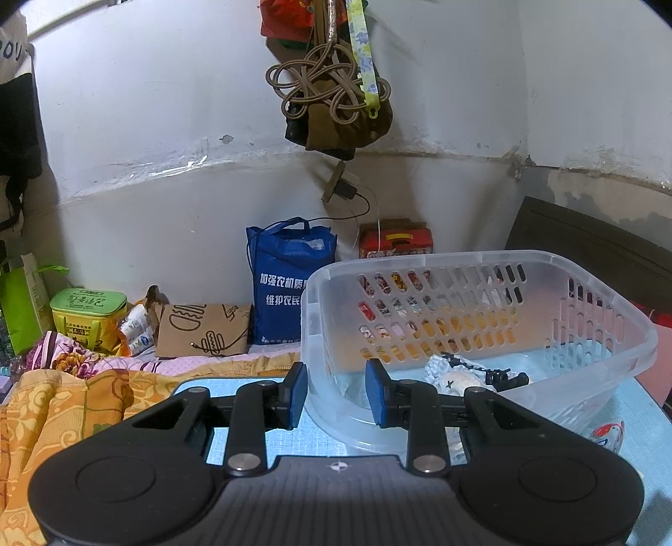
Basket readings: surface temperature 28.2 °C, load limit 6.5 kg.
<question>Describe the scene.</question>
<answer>A black two-fingered gripper reaches toward a translucent plastic basket on a light blue surface. Behind it are a blue bag, a brown paper bag, a yellow and green container and an orange patterned cloth. Bags and a coiled cord hang on a worn, pale wall.</answer>
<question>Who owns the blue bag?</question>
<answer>I can't tell from the photo who owns the blue bag.</answer>
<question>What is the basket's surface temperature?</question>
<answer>The basket's surface temperature is 28.2 °C.</answer>
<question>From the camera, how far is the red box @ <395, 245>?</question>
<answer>Approximately 40.5 inches</answer>
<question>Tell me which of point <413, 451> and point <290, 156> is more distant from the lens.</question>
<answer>Point <290, 156></answer>
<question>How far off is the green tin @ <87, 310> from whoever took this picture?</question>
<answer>Approximately 28.5 inches</answer>
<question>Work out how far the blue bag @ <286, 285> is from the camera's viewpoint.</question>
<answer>Approximately 34.4 inches</answer>
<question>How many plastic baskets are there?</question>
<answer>There is one plastic basket.</answer>
